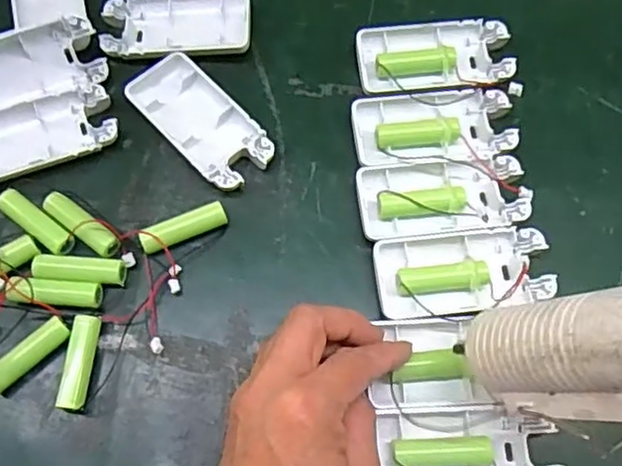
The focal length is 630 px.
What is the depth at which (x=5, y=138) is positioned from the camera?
1.246ft

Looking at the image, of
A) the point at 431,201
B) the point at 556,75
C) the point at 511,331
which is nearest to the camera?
the point at 511,331

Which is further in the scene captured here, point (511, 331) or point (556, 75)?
point (556, 75)

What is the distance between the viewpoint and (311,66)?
1.327ft

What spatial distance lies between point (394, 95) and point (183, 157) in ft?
0.431

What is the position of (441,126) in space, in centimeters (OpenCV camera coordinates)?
(7.7, -6.2, 37.2)

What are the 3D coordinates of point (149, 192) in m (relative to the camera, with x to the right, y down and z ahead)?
(-0.096, -0.024, 0.371)

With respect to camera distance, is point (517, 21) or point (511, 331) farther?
point (517, 21)

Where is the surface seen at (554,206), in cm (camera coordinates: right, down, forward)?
(14.2, -1.5, 37.2)

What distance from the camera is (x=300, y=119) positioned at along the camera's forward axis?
1.279 feet

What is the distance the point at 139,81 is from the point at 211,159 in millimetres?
67

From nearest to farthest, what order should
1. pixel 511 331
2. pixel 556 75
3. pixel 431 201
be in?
pixel 511 331 < pixel 431 201 < pixel 556 75

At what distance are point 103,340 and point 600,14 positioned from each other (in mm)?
376

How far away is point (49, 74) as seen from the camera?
1.273ft

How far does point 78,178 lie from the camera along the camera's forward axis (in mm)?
370

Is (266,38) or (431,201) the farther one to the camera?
(266,38)

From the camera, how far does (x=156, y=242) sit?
0.344 m

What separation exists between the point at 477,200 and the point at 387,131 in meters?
0.066

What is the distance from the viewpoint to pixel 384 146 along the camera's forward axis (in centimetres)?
37.3

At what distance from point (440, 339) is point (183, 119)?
0.645 ft

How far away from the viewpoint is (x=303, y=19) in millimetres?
419

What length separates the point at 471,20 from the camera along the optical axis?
1.312 ft

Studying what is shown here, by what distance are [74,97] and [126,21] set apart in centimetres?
6.3
